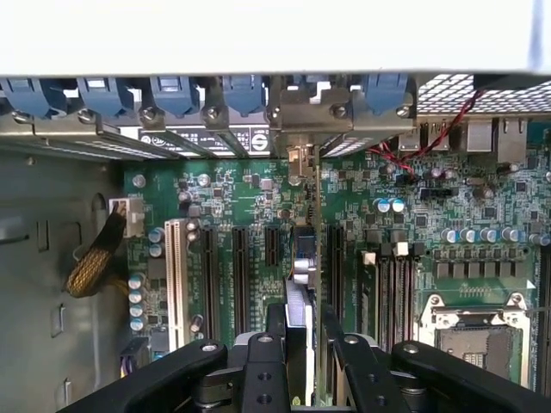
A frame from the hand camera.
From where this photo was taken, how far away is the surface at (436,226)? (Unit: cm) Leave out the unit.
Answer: 22.2
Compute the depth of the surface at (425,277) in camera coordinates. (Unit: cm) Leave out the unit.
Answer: 22.4
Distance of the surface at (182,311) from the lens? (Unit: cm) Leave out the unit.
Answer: 21.3
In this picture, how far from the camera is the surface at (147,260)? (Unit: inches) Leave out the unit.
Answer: 8.5
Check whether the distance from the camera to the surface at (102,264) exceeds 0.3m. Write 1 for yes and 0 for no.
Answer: 0
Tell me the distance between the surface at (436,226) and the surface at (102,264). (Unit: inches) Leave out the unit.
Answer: 7.8
